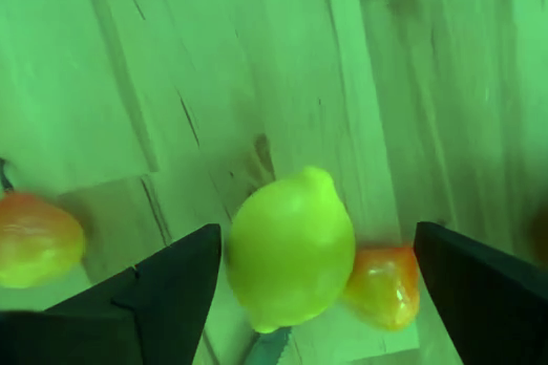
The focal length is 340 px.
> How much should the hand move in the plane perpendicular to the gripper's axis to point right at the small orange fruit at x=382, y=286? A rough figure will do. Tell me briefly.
Go 2 cm right and 2 cm down.
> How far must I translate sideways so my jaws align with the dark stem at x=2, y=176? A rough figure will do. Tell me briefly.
Something like 13 cm left.
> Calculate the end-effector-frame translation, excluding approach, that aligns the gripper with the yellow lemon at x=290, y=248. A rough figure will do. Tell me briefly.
You'd go 1 cm left and 0 cm down.
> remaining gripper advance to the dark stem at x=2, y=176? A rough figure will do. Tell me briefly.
Estimated 3 cm.
